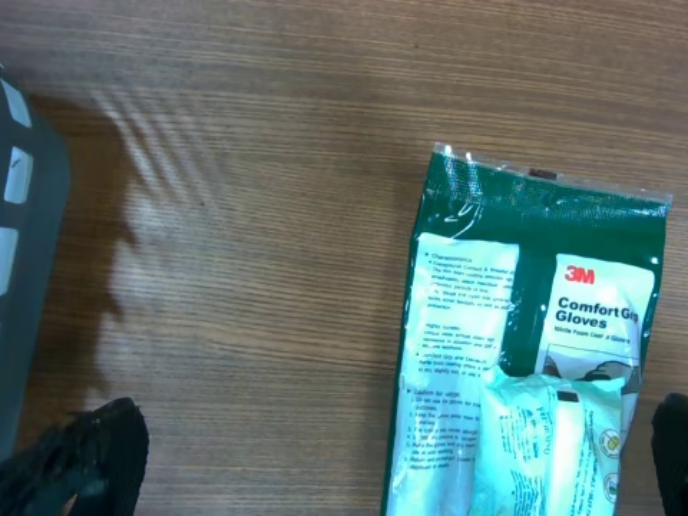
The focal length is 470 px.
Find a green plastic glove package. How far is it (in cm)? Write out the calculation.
Position in the image: (539, 244)
Edge pixels: (402, 327), (641, 375)
Apparent span = √((641 - 402)² + (375 - 327)²) = 244 px
Real span ≈ 12.8 cm
Distance = focal length × real span / apparent span = 470 × 12.8 / 244 = 24.7 cm
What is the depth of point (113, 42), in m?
0.234
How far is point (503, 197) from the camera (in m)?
0.232
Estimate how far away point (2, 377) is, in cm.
20.8
